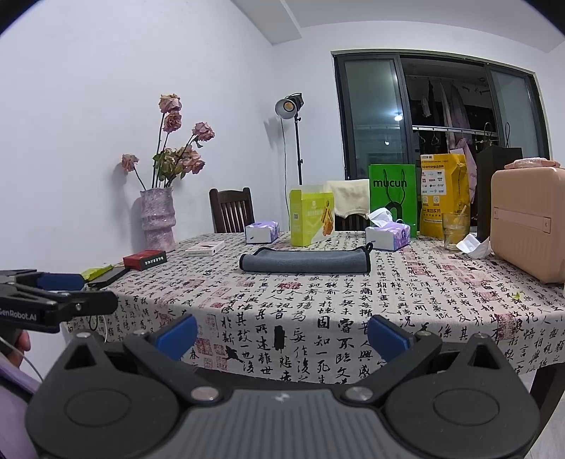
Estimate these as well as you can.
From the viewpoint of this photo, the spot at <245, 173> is 69.5 in away.
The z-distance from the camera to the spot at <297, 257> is 23.5 in.
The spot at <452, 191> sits 30.1 in from the camera.
